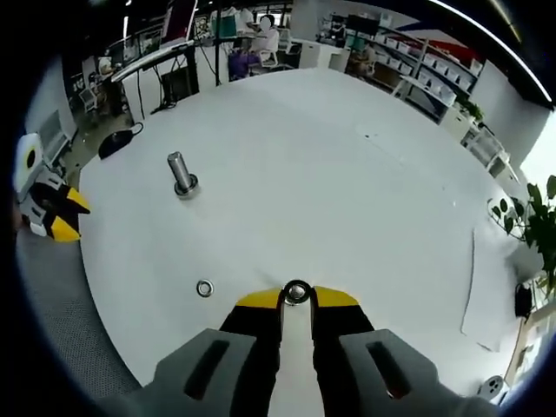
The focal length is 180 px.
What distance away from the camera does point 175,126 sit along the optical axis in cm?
33.2

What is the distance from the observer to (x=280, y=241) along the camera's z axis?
0.210m

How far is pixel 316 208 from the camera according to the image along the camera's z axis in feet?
0.795

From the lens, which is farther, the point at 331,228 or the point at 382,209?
the point at 382,209

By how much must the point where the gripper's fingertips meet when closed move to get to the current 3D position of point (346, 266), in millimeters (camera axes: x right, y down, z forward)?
(55, 12, 72)

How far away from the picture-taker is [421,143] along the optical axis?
41.6 cm

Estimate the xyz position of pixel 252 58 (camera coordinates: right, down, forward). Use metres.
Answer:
(-0.473, -1.905, 1.722)

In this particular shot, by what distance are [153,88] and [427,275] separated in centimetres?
239.5

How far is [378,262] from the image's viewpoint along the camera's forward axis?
8.08 inches

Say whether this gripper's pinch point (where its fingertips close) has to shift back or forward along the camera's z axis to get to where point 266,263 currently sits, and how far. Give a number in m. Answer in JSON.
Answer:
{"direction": "forward", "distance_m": 0.066}

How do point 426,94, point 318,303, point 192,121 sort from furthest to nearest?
1. point 426,94
2. point 192,121
3. point 318,303

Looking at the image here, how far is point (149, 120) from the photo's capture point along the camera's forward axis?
35.5 cm

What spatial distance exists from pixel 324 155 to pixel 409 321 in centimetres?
29.2

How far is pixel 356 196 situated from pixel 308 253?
11.8 centimetres

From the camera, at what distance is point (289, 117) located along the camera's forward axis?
37.3cm

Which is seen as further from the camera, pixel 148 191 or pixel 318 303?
pixel 148 191

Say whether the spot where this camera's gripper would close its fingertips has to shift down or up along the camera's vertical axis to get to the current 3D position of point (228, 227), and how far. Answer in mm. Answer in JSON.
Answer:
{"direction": "up", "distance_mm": 33}

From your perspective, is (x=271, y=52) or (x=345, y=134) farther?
(x=271, y=52)

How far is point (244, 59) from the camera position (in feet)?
5.453

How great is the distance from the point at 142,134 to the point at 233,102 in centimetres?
25.3

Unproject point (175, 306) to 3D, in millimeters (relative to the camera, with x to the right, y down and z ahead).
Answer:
(-123, 106, 150)

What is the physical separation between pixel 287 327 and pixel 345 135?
36.0cm

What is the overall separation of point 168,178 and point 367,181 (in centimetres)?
32.6

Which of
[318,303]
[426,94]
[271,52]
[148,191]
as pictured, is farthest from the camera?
[426,94]

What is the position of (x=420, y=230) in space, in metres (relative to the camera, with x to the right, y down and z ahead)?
(0.210, 0.036, 0.240)

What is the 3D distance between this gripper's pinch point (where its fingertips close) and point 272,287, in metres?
0.065

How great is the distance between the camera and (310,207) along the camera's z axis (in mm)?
242
